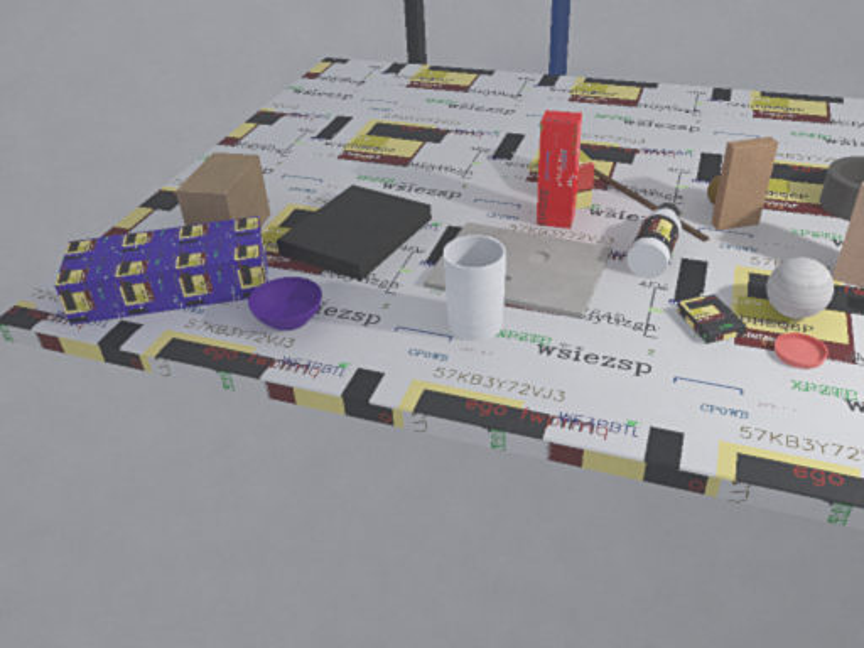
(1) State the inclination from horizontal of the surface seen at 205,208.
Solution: 90 degrees.
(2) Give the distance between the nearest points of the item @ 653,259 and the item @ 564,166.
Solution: 9.1 cm.
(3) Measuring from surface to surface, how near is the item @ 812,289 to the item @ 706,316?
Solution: 4.3 cm.
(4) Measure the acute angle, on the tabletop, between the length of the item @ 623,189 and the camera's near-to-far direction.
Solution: 27 degrees.
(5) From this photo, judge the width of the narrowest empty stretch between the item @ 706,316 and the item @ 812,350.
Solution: 3.2 cm.
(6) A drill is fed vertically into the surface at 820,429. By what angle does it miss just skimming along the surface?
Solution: 90 degrees.
